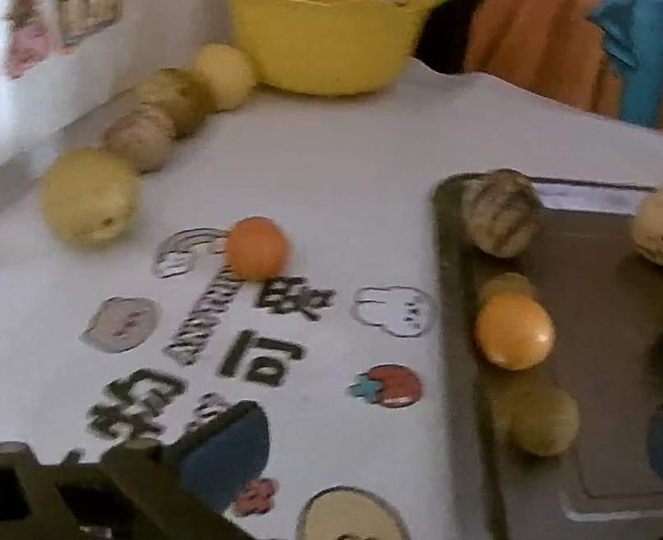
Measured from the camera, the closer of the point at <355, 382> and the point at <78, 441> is the point at <78, 441>.
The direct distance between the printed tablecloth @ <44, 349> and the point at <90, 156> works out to 10.7 cm.
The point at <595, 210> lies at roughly 38.7 cm from the camera.
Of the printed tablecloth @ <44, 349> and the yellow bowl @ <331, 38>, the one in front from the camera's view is the printed tablecloth.
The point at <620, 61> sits 76.4 cm from the camera.
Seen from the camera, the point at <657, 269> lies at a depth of 33.1 cm.
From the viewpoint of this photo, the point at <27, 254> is 31.1 cm away.
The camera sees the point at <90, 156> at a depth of 30.6 cm.
